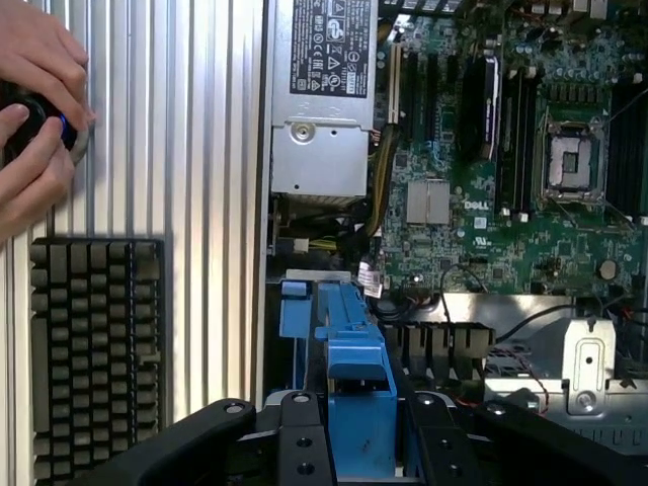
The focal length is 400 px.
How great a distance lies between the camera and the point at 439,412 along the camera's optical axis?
10.2cm

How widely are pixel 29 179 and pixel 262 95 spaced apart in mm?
253

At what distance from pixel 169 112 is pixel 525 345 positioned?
451 mm

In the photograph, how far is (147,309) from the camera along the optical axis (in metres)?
0.389

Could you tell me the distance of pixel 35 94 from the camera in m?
0.359

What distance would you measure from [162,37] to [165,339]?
12.56 inches

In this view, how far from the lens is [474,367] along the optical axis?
0.349m

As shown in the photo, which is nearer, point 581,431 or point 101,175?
point 581,431

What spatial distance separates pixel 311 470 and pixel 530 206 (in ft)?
1.360

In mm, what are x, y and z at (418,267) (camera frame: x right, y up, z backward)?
(100, -21, -419)

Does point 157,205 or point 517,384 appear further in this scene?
point 157,205

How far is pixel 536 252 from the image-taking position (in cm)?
42.7

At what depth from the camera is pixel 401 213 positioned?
0.415 m

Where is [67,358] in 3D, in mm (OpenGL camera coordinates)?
(-255, -111, -393)

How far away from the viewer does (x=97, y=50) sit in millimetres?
412

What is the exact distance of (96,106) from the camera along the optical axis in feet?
1.360

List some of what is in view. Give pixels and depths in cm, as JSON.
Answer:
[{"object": "keyboard", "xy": [97, 345], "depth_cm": 39.0}]

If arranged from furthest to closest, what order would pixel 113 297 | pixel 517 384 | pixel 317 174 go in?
pixel 113 297 → pixel 517 384 → pixel 317 174
